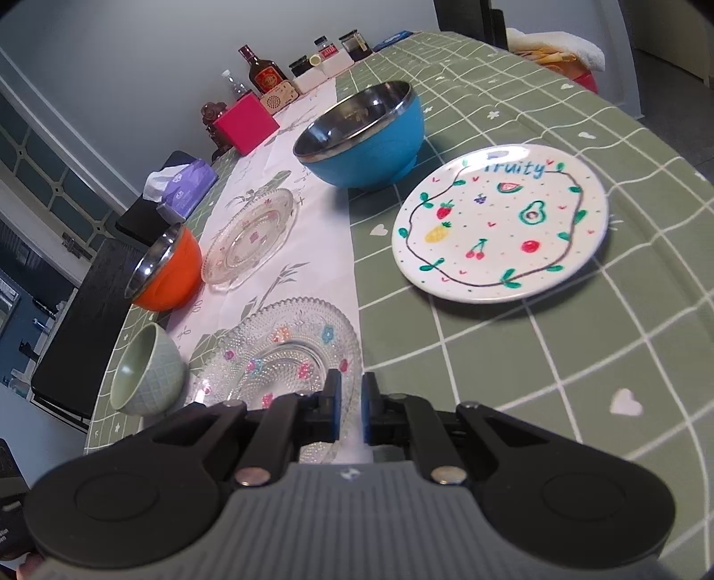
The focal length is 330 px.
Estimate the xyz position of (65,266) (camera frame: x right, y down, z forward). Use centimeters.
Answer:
(-171.5, -20.7, 145.2)

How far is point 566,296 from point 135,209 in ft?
3.216

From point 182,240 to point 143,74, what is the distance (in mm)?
1008

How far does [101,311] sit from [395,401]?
2.303ft

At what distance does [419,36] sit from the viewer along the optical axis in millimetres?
693

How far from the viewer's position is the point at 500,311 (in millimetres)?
166

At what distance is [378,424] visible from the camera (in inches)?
3.57

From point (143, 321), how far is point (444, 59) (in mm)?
679

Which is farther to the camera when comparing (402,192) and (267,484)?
(402,192)

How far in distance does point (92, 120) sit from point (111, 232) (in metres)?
0.731

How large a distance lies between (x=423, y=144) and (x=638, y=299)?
258mm

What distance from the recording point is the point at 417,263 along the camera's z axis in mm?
206

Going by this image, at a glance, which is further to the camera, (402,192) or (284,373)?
(402,192)

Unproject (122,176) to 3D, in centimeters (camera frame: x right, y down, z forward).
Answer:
(-98.1, -53.4, 111.3)

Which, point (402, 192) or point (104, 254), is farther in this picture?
point (104, 254)

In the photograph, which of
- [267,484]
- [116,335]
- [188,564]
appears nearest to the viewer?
[188,564]

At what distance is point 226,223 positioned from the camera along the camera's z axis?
1.634ft

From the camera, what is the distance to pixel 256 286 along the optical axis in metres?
0.320

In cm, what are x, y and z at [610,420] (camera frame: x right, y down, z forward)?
(11.0, 5.1, 10.3)

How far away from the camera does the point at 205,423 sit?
8.0cm

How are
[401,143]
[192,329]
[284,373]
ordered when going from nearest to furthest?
[284,373] → [401,143] → [192,329]

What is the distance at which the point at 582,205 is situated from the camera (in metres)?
0.160

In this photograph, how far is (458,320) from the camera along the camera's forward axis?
0.179 meters
